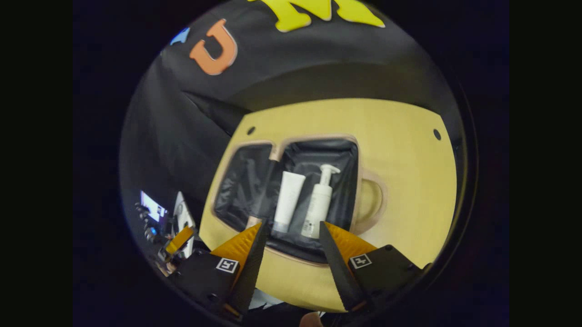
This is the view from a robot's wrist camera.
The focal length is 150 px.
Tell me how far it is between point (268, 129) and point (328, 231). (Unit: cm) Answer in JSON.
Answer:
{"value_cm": 47.8}
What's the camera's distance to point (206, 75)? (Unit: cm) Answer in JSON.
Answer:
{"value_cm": 35.0}
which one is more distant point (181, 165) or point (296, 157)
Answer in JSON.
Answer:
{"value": "point (181, 165)"}
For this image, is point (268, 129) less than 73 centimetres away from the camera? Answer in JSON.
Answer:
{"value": true}
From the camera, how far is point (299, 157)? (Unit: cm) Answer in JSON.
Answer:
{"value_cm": 39.0}
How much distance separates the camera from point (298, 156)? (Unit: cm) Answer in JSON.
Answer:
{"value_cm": 39.2}
